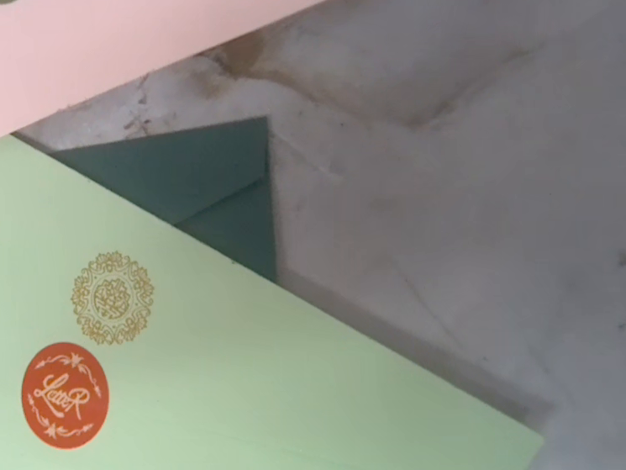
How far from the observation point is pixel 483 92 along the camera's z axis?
0.540 feet

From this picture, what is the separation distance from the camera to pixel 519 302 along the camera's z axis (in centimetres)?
16.2

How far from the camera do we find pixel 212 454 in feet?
0.535

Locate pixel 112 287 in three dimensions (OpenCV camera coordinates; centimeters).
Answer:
(-6.2, 1.5, 16.7)

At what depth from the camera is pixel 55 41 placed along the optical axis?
170mm

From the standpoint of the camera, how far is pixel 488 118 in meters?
0.164

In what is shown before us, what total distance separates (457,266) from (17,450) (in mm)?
142

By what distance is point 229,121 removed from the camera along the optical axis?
168mm

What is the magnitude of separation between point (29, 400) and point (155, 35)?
0.115 metres

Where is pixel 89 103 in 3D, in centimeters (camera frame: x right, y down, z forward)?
(-7.1, -4.0, 17.0)

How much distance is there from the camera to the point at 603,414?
16.0cm

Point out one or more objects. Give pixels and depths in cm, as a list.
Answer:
- light green envelope (167, 462): 16.3 cm

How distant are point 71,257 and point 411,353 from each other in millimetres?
103

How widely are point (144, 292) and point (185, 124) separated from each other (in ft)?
0.162

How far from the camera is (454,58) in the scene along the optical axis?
16.5 centimetres
